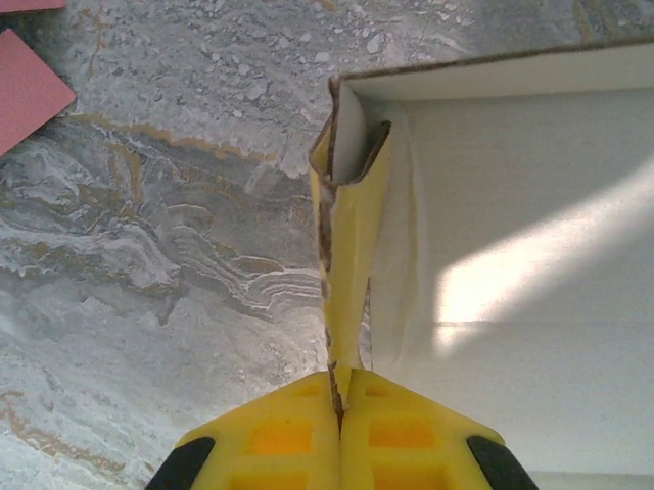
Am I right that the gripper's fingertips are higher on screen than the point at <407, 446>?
yes
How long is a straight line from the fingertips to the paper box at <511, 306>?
2.6 inches
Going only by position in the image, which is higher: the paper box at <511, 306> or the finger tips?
the paper box at <511, 306>
